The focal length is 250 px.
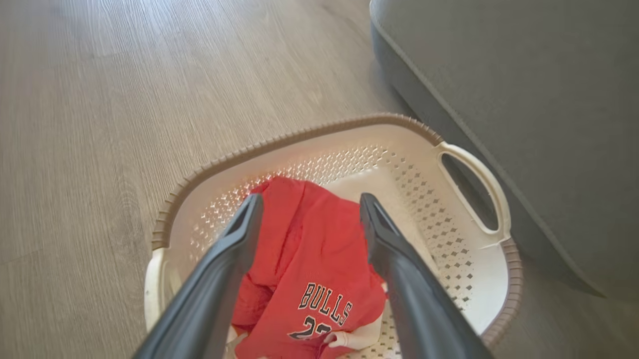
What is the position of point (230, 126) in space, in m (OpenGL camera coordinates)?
(-0.148, 0.079, -0.416)

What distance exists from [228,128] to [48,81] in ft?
1.06

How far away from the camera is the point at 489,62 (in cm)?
28.6

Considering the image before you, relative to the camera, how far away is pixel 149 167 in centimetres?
36.3

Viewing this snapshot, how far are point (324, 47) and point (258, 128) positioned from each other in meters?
0.27

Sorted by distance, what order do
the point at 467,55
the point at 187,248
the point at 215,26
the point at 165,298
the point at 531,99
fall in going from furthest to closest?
the point at 215,26 > the point at 467,55 > the point at 531,99 > the point at 187,248 > the point at 165,298

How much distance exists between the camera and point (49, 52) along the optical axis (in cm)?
42.0

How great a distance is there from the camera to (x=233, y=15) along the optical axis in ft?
1.76

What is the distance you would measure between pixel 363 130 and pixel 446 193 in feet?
0.40

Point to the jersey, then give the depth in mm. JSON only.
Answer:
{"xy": [309, 269], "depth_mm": 247}

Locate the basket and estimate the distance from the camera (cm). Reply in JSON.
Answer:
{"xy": [299, 137], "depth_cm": 24.9}

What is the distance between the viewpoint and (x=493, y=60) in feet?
0.92

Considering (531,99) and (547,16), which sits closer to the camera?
(547,16)

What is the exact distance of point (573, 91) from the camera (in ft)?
0.76

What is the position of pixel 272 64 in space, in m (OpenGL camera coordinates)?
(-0.091, 0.219, -0.493)

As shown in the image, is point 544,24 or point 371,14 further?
point 371,14

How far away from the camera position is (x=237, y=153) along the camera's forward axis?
0.729 feet

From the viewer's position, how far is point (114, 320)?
279mm

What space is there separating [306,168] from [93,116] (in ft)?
1.22
